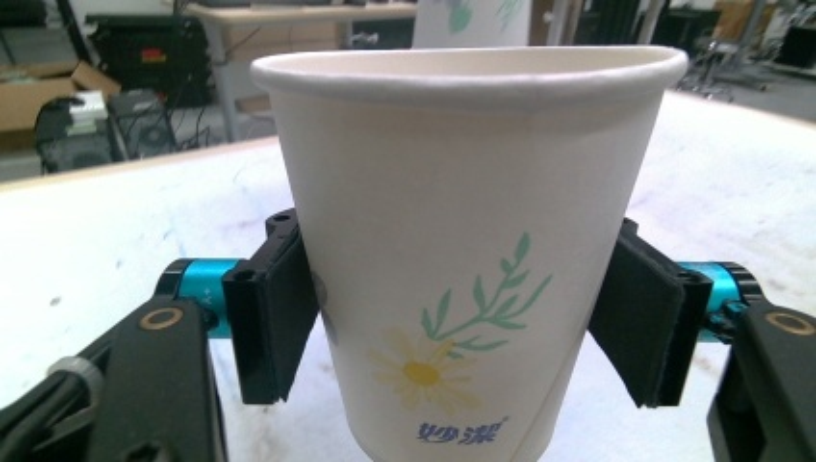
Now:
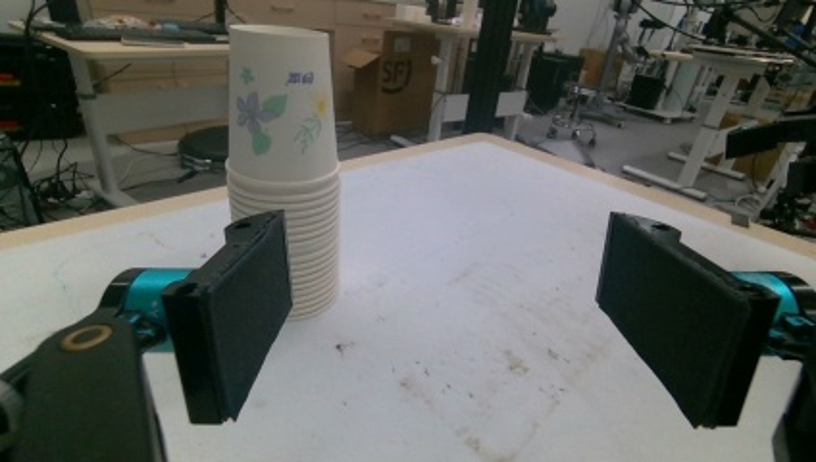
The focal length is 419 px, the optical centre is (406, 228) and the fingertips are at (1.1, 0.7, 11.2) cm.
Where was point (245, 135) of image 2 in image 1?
[441, 12]
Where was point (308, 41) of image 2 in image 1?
out of view
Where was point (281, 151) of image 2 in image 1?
[480, 28]
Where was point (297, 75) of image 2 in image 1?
out of view
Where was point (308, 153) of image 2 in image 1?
[506, 33]
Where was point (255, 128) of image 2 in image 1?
[454, 1]
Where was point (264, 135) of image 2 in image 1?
[464, 9]
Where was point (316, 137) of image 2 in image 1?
[517, 13]
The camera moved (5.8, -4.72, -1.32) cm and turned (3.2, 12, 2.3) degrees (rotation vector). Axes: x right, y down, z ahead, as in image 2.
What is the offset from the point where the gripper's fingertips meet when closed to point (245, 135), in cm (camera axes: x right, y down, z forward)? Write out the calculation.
Match in image 1: (441, 12)
Lens distortion: small
Without the rotation = (441, 12) rotated by (-3.2, -12, -2.3) degrees = (345, 40)
Shift in x = 345 - 245 = 100 px
Pixels from centre = 345 - 406 = -61 px
Depth = (focal length × move right - pixels from centre × move ahead) / shift = (419 × 5.8 - (-61) × (-1.32)) / 100 = (2430.2 - 80.52) / 100 = 2349.68 / 100 = 23.5 cm
Right of the camera = (x - centre x) × depth / focal length = (245 - 406) × 23.5 / 419 = -9.0 cm
Down from the camera = (y - centre y) × depth / focal length = (135 - 228) × 23.5 / 419 = -5.2 cm
Offset = (right, down, depth) - fingertips = (-9.0, -5.2, 23.5) - (1.1, 0.7, 11.2) = (-10.1, -5.9, 12.3) cm
Is that point where the fingertips would close? no
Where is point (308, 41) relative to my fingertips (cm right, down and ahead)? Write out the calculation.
Match in image 1: out of view, so can't triangulate
Estimated depth ≈ 21.9 cm
Right of the camera = (x - centre x) × depth / focal length = (308 - 406) × 21.9 / 419 = -5.1 cm
Down from the camera = (y - centre y) × depth / focal length = (41 - 228) × 21.9 / 419 = -9.8 cm
Offset = (right, down, depth) - fingertips = (-5.1, -9.8, 21.9) - (1.1, 0.7, 11.2) = (-6.2, -10.5, 10.7) cm
Is that point where the fingertips would close? no
